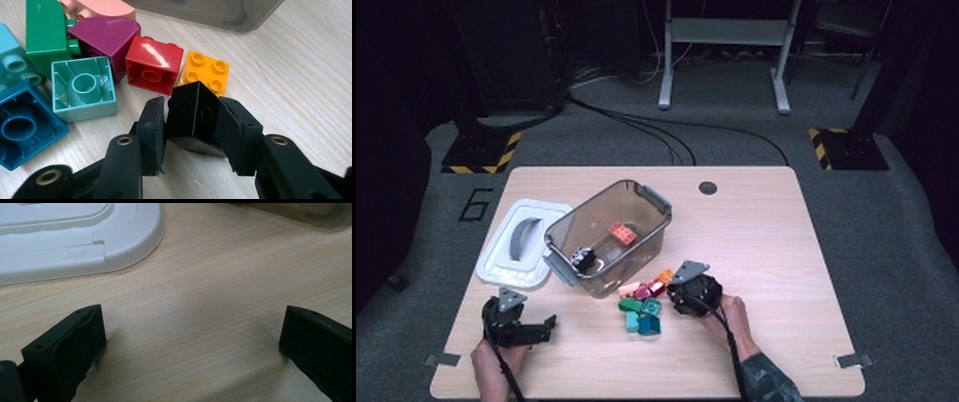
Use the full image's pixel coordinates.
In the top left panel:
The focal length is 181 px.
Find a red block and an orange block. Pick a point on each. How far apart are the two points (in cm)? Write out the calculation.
Red block: pixel (154, 63), depth: about 10.5 cm
Orange block: pixel (206, 76), depth: about 12.3 cm
Offset in the image plane: about 3.3 cm
Depth offset = 12.3 - 10.5 = 1.8 cm
Straight-line distance = sqrt(offset in the image plane^2 + depth offset^2) = sqrt(3.3^2 + 1.8^2) = 3.8 cm
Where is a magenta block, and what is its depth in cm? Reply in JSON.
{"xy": [105, 39], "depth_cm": 10.7}
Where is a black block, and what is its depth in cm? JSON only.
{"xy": [195, 113], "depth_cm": 7.8}
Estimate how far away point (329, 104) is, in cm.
15.8
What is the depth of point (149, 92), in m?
0.132
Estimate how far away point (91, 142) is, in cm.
11.1
